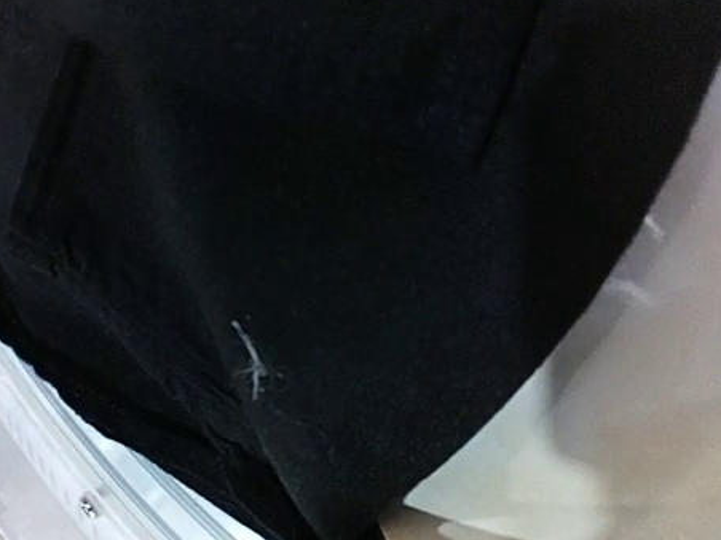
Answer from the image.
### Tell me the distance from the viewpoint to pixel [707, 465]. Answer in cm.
5.8 centimetres.

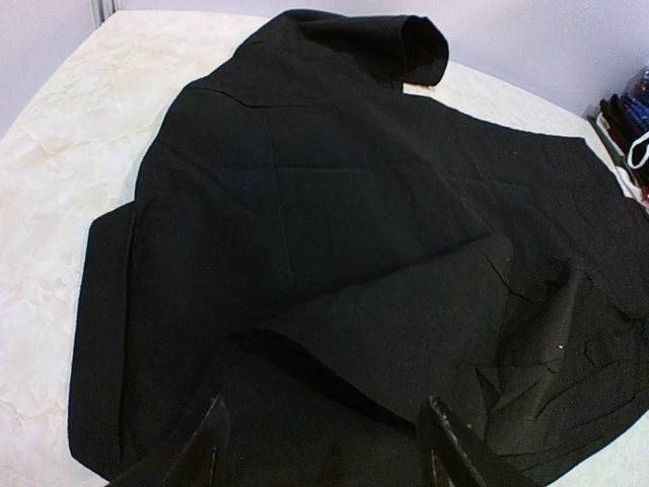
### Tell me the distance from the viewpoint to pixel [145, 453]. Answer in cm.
13.7 centimetres.

